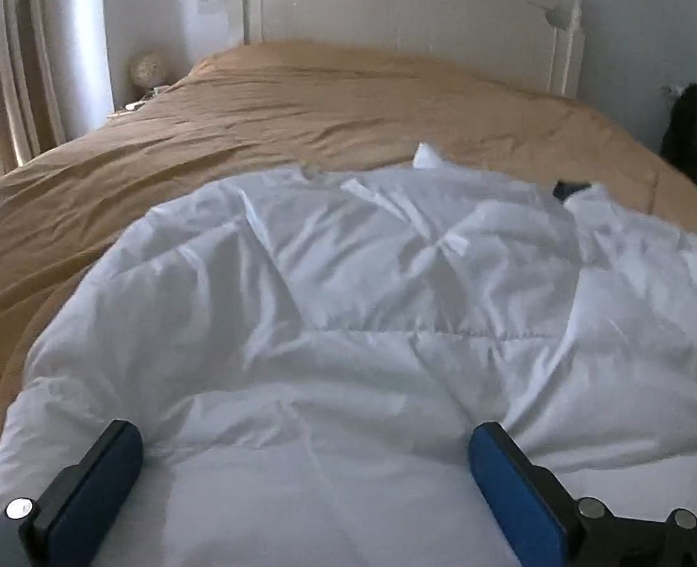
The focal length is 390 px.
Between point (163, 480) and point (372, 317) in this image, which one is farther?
point (372, 317)

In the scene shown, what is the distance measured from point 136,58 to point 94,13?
1.181 ft

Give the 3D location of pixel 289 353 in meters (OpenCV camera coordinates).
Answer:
(-0.021, 0.025, 0.138)

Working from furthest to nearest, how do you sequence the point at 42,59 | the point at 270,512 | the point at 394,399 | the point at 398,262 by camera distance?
the point at 42,59 → the point at 398,262 → the point at 394,399 → the point at 270,512

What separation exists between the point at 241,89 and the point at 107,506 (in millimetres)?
1039

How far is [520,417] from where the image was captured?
0.413ft

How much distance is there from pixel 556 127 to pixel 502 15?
0.901 metres

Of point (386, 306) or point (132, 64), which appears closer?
point (386, 306)

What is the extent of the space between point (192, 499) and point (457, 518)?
7.5 centimetres

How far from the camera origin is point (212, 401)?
124mm

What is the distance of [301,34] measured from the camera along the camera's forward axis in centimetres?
145.1

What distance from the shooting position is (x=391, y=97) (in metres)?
0.842

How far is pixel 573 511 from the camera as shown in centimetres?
6.2

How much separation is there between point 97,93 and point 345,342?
80.03 inches

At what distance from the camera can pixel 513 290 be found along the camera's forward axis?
0.543 ft

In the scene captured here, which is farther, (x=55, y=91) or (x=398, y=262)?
(x=55, y=91)

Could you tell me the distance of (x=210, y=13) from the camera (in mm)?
1434

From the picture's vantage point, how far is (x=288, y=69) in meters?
1.195

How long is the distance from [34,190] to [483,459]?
53.5 cm

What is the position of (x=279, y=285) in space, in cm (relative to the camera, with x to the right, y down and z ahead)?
(-2.9, 0.1, 16.2)

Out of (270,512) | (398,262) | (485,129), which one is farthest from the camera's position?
(485,129)

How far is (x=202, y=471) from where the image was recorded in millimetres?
102

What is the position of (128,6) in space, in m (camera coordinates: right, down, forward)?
(-1.006, -1.370, 1.329)
